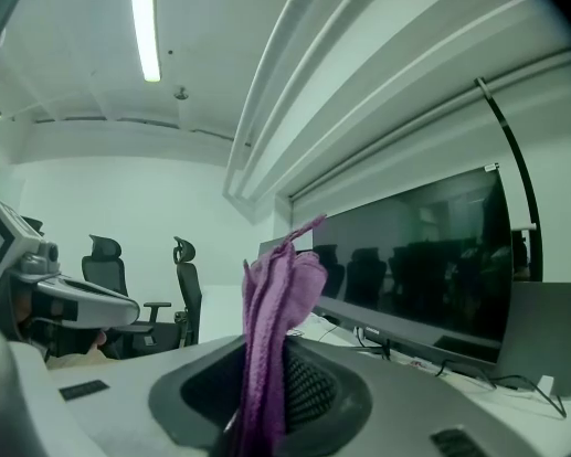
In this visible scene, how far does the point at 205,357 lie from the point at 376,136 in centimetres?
116.1

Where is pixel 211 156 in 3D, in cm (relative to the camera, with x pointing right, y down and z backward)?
(-112.5, -115.6, -239.0)

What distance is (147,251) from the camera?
1.67 meters

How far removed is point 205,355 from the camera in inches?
2.37

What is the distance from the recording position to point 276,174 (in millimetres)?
1758

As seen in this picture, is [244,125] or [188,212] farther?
[188,212]

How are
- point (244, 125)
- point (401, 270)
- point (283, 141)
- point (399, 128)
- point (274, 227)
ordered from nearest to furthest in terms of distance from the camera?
point (401, 270)
point (399, 128)
point (244, 125)
point (283, 141)
point (274, 227)

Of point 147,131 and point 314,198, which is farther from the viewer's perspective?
point 147,131

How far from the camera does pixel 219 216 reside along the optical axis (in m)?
2.22

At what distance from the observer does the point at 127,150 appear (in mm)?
1785

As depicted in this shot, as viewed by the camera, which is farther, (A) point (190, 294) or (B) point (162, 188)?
(B) point (162, 188)

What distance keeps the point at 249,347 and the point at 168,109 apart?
3.42 m

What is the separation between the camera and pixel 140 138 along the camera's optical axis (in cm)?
191.8

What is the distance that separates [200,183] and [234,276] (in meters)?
1.41

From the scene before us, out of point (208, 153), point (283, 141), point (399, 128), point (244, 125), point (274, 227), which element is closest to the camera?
point (399, 128)

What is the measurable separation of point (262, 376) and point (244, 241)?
2311 millimetres

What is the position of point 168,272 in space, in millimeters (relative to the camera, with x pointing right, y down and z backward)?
(-1450, 516, -1734)

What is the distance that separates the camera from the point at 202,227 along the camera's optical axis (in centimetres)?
207.5

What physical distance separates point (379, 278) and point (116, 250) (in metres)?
1.56

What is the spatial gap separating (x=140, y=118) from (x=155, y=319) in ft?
10.29

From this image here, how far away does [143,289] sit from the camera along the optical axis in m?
1.52

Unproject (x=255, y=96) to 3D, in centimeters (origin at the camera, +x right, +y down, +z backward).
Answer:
(-16.0, -80.2, -88.0)

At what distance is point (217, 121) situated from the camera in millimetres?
2455
